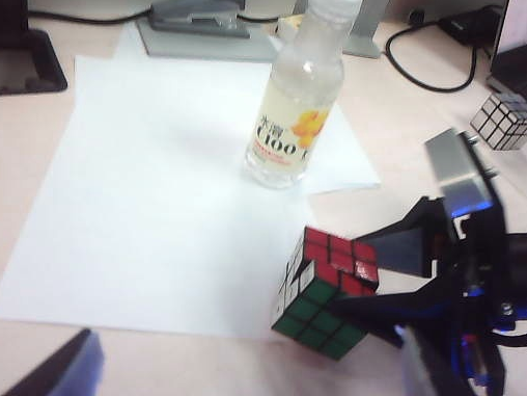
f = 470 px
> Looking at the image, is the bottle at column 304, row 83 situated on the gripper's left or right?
right
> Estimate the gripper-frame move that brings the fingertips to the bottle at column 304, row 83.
1.5 centimeters to the right, 6.4 centimeters down, 30.5 centimeters forward
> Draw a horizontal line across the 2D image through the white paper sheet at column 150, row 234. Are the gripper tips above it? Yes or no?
No
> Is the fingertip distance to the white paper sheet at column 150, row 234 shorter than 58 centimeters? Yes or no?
Yes
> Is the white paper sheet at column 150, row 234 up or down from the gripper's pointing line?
Down
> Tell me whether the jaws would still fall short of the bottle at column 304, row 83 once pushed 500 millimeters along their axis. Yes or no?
No
